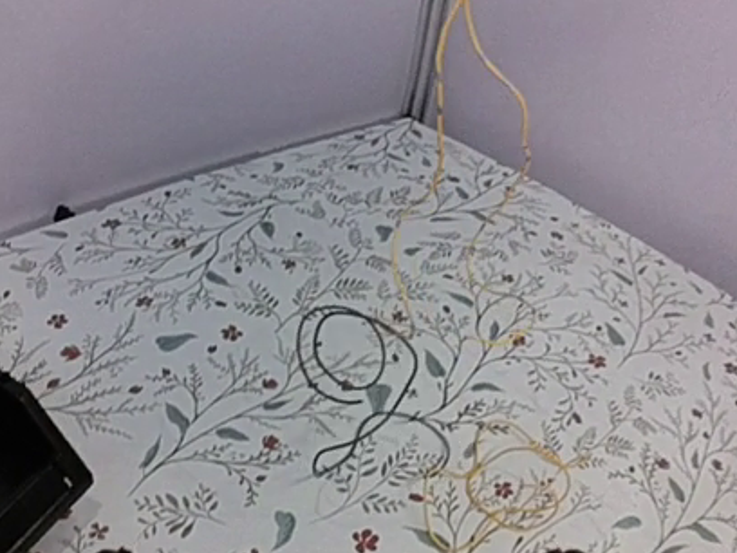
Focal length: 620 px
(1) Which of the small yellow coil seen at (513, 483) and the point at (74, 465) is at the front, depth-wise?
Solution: the point at (74, 465)
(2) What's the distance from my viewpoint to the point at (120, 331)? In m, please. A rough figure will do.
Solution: 0.45 m
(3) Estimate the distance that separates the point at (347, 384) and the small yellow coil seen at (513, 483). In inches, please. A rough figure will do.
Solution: 6 in
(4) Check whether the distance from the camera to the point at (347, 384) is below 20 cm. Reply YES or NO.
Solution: NO
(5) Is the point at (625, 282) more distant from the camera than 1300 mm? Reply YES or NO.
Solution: NO
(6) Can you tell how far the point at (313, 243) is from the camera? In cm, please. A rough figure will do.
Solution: 59 cm
